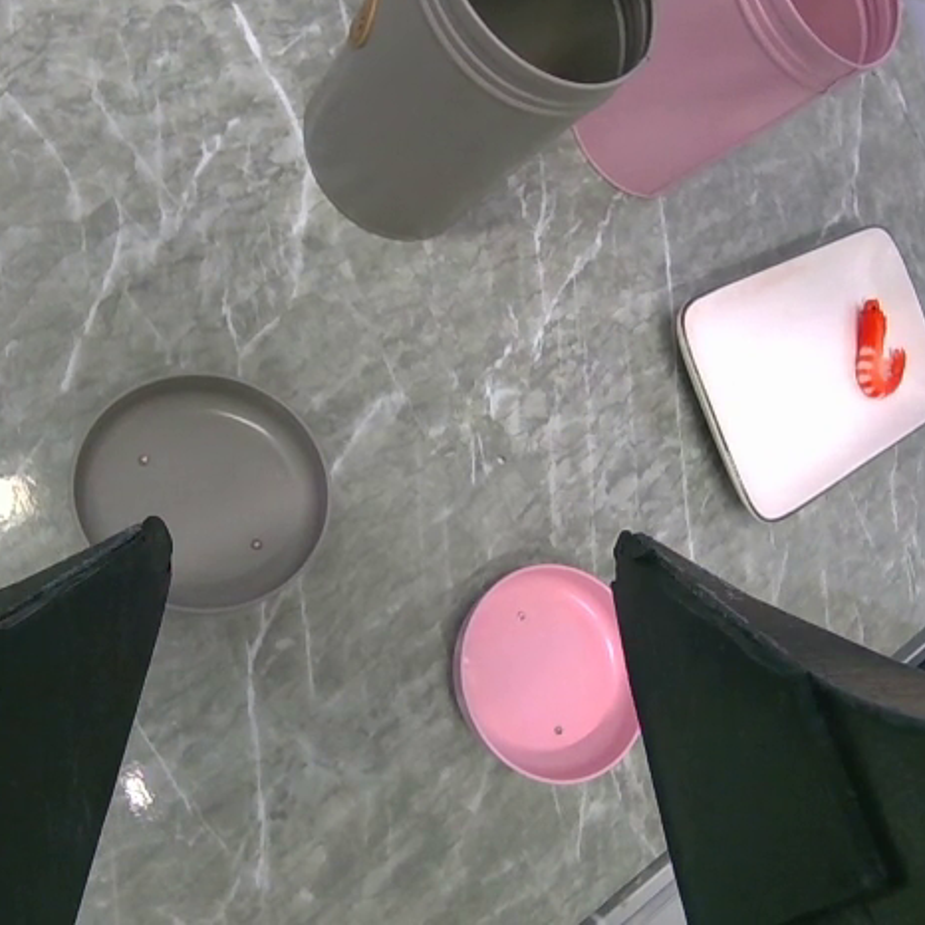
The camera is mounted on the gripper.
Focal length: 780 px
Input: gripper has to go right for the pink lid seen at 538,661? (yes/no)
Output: yes
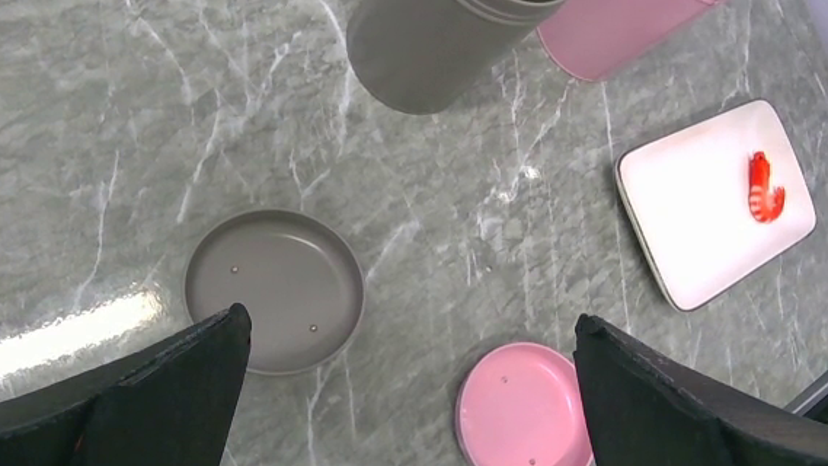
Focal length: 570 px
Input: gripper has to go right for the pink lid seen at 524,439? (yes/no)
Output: yes
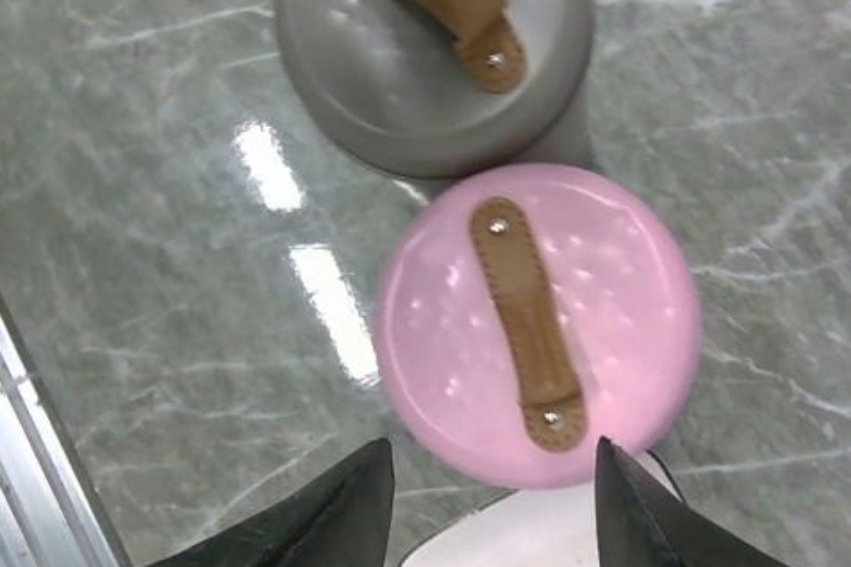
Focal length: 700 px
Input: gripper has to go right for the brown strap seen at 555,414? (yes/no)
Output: yes
